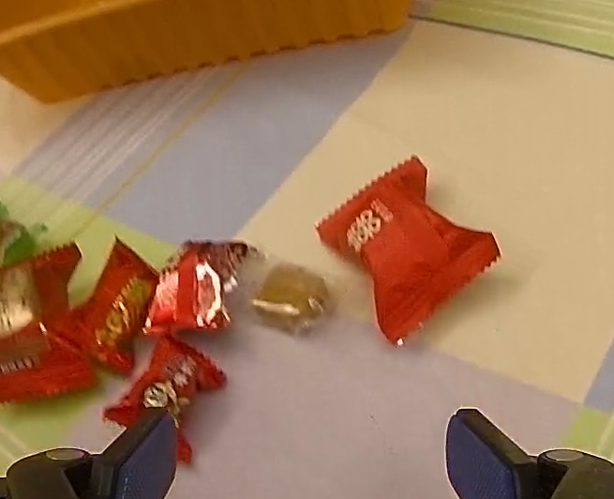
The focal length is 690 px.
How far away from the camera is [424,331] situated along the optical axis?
233 millimetres

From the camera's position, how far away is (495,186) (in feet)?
0.877

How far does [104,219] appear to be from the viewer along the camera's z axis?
0.307 m

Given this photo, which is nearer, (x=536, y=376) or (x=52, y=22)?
(x=536, y=376)

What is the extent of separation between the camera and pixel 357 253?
0.238 metres

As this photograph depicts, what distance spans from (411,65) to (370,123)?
0.147 ft

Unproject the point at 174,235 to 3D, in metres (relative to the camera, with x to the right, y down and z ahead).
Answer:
(-0.055, -0.006, 0.291)

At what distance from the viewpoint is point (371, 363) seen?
23.0 cm

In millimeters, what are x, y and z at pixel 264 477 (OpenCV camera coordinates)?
(-13, 71, 212)

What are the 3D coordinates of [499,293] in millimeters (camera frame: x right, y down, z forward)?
(66, 15, 236)

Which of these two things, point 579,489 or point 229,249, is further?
point 229,249

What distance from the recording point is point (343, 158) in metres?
0.296

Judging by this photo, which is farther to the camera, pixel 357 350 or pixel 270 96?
pixel 270 96

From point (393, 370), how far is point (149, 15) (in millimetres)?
208

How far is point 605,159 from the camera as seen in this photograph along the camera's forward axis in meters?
0.262

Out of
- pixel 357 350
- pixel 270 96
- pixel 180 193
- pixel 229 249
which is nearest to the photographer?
pixel 357 350

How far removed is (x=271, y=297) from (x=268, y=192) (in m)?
0.064

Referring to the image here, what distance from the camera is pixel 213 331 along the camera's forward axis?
0.829ft

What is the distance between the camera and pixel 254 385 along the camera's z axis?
0.235 meters

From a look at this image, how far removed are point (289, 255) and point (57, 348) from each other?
0.094 meters

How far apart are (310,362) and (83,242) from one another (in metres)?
0.126

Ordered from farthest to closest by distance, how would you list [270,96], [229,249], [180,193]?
[270,96] > [180,193] > [229,249]

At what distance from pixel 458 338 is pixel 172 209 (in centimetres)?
13.8
